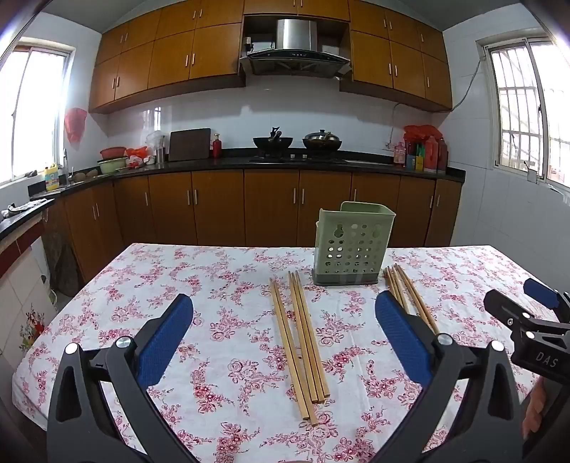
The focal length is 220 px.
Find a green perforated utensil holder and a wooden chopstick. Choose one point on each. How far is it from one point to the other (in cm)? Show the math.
Green perforated utensil holder: at (353, 235), depth ≈ 35.4 cm
Wooden chopstick: at (317, 373), depth ≈ 21.3 cm
Difference in the image plane ≈ 17.5 cm
Depth difference = 35.4 − 21.3 = 14.1 cm
Straight-line distance = √(difference in the image plane² + depth difference²) = √(17.5² + 14.1²) = 22.5 cm
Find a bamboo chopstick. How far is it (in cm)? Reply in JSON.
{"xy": [291, 364], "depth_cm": 22.7}
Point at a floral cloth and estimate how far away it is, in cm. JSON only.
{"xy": [224, 394], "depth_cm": 18.2}
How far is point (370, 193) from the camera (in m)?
1.523
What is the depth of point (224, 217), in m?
1.537
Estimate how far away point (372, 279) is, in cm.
39.3
